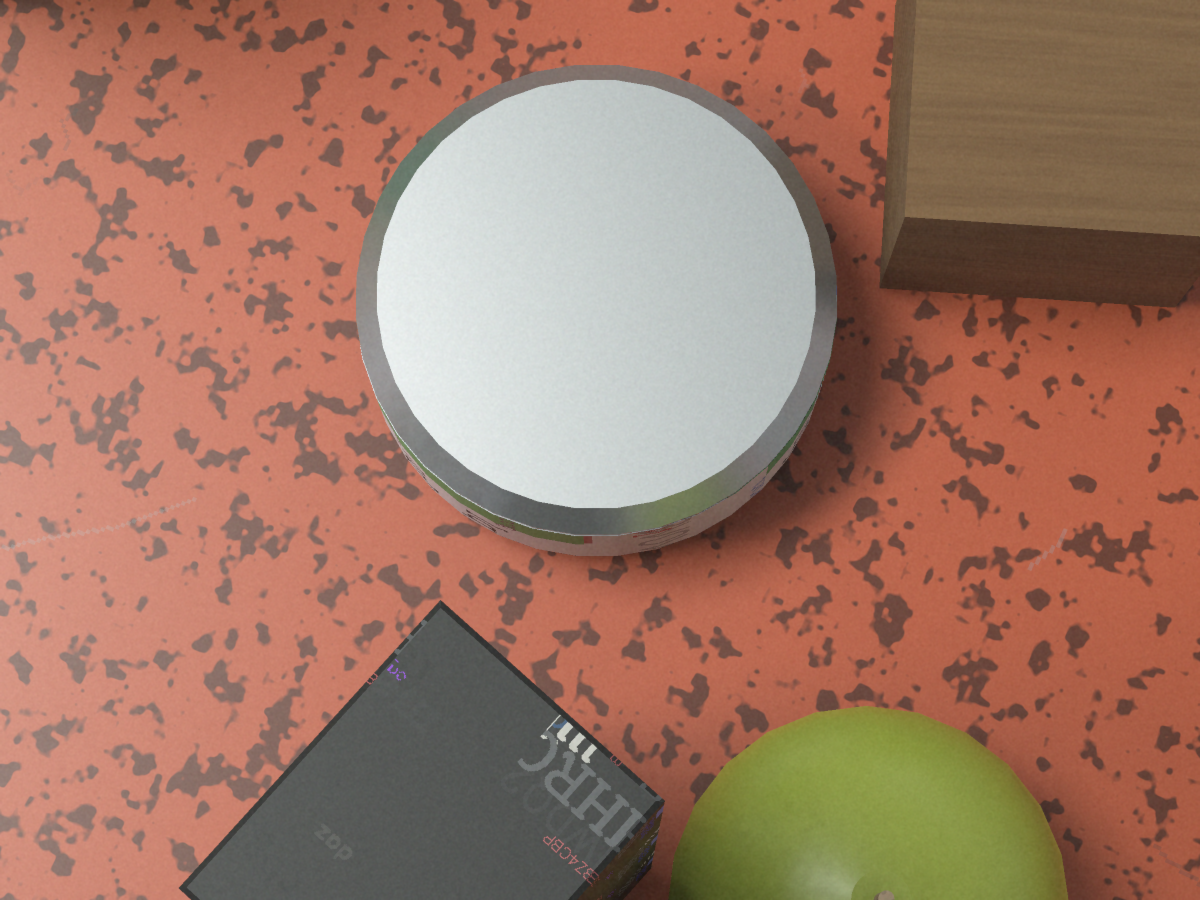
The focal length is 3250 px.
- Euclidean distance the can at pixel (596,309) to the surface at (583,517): 37 millimetres
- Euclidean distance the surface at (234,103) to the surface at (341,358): 53 millimetres
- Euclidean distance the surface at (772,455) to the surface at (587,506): 34 millimetres
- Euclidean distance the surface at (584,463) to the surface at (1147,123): 112 millimetres
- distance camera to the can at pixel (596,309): 569 millimetres
